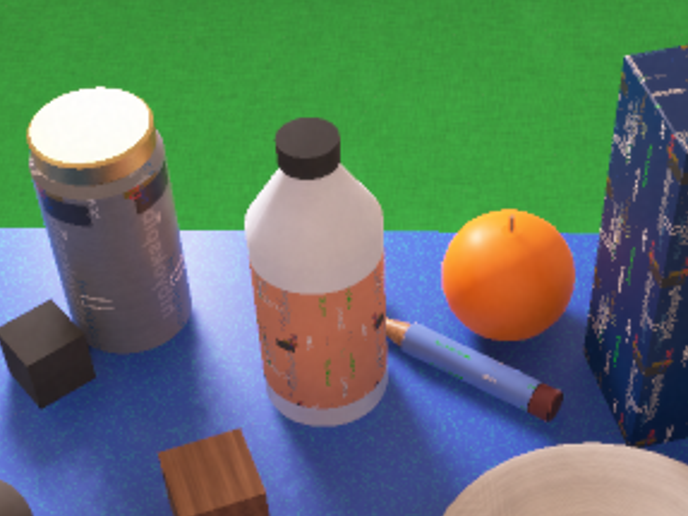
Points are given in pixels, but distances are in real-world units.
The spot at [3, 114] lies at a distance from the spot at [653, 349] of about 1.951m.
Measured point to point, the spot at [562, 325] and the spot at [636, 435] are 0.095m apart.
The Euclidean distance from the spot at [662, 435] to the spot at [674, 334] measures 0.079m.
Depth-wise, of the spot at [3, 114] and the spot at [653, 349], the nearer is the spot at [653, 349].
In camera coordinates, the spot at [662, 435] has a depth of 0.683m.
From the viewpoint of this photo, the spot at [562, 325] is 0.752m away.
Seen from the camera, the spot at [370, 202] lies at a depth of 0.641m.
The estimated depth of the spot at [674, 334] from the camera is 0.628m.
